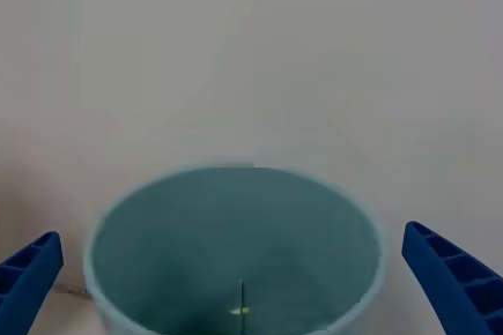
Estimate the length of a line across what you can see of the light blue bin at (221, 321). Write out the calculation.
Physical size ≈ 12.8 cm
Edges: (102, 321), (368, 321)
Apparent size = 368 − 102 = 266 px
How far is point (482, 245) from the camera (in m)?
0.33
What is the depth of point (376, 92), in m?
0.32
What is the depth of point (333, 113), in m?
0.34
